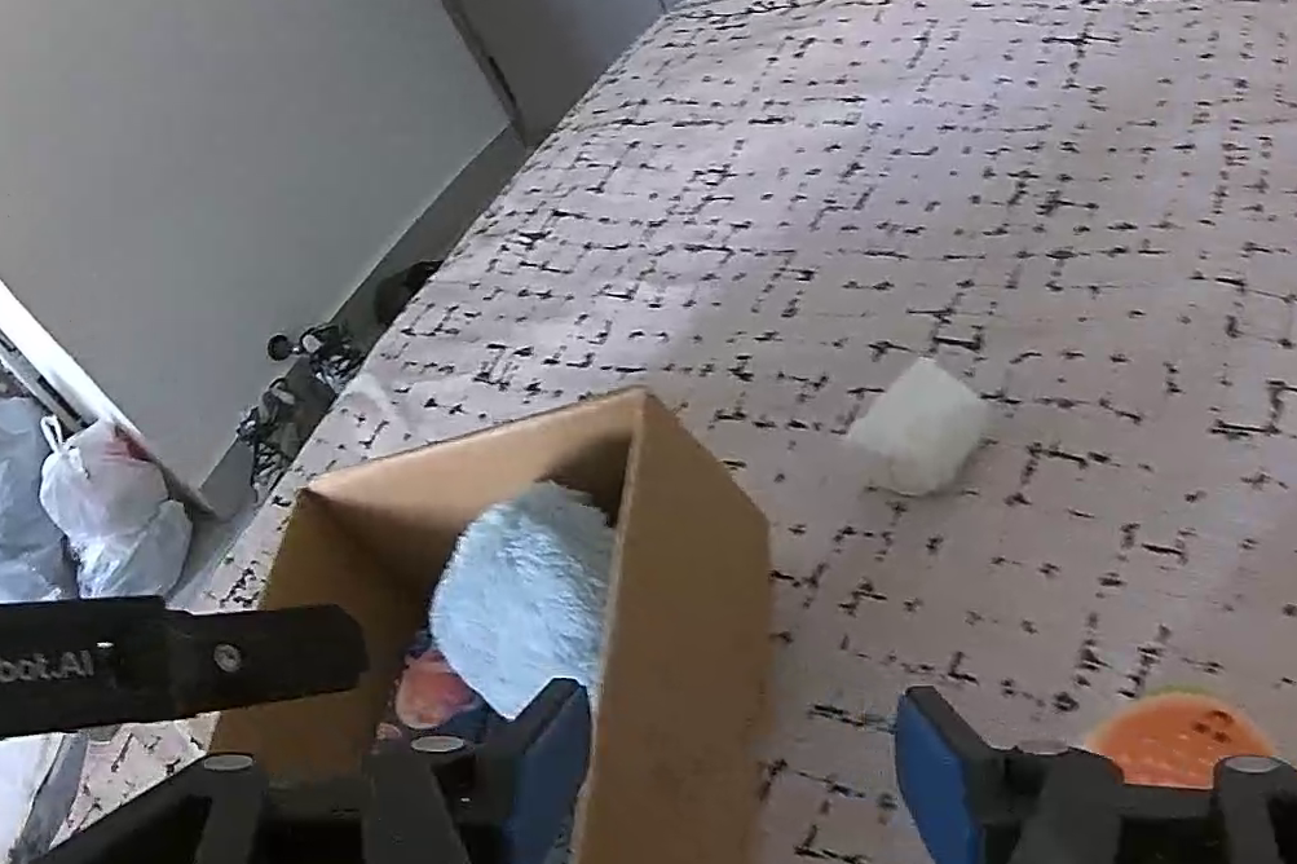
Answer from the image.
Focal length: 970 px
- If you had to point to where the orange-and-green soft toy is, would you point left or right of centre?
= right
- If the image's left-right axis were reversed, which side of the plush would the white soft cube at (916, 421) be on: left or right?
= left
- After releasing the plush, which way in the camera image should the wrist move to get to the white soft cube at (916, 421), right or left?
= right
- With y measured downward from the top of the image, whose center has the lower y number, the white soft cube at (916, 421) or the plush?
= the white soft cube
